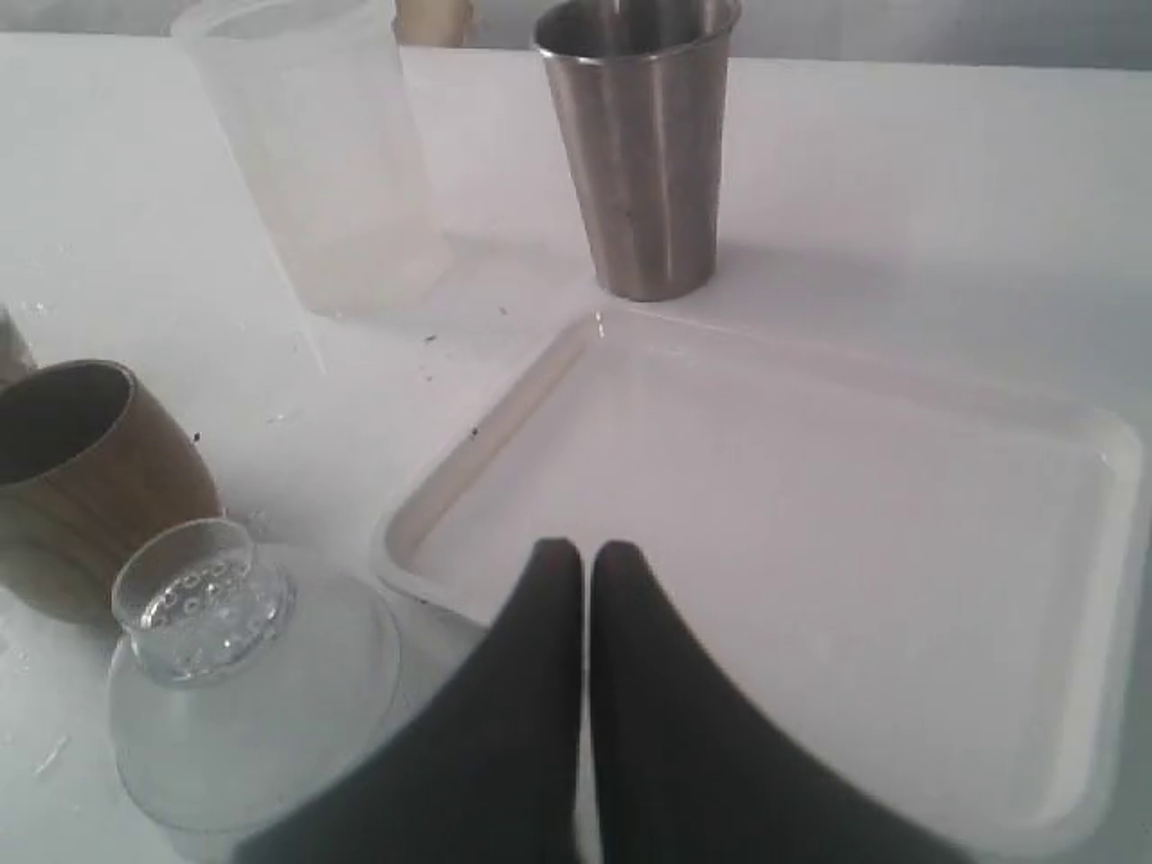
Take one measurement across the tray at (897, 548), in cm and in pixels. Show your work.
Real span: about 23.6 cm
Edge pixels: (510, 390), (1125, 668)
Apparent span = sqrt((1125 - 510)^2 + (668 - 390)^2) = 675 px
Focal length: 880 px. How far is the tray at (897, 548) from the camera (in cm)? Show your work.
Depth = focal length * real span / apparent span = 880 * 23.6 / 675 = 30.8 cm
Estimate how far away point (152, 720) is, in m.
0.231
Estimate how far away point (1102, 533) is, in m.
0.292
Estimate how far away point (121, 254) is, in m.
0.574
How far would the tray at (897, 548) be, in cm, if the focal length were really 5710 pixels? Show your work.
Depth = focal length * real span / apparent span = 5710 * 23.6 / 675 = 199.6 cm
